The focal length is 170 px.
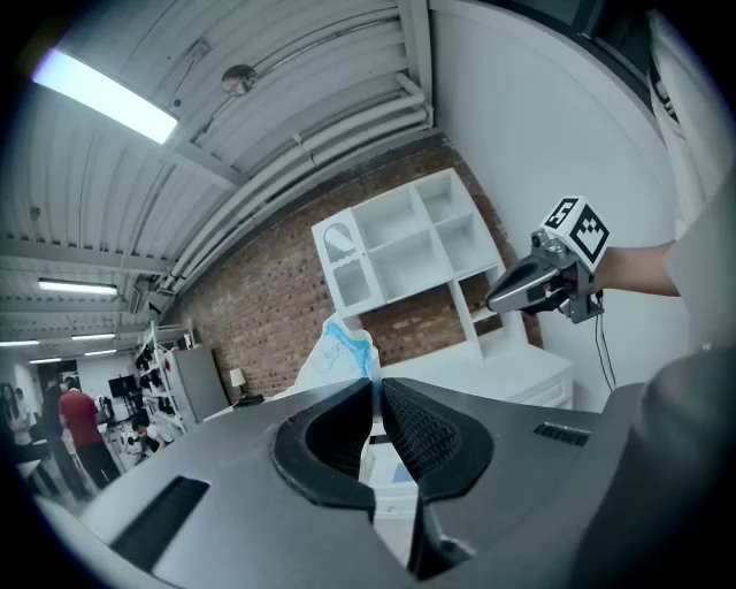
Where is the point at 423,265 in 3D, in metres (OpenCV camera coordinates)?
(0.352, -0.206, 1.180)

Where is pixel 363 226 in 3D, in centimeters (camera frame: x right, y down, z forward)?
(-7.1, -52.1, 126.7)

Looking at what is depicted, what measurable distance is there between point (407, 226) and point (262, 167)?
151.9 cm

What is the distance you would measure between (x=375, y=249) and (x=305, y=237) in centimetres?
81.4

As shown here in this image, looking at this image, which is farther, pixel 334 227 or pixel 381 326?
pixel 381 326

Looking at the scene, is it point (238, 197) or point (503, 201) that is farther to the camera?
point (238, 197)

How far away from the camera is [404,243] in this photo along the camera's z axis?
106.5cm

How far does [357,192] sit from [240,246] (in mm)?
1442

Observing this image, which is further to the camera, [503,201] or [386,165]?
[386,165]

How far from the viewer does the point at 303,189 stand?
1.465m

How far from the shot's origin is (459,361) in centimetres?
95.4

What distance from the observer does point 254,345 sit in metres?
1.573

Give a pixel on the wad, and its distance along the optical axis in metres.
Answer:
[339, 350], 0.117 metres

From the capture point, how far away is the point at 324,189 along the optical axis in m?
1.447

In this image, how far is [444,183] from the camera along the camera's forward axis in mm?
1021

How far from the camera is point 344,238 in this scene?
1.052m

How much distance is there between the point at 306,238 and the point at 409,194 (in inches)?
37.52

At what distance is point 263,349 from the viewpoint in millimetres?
1543
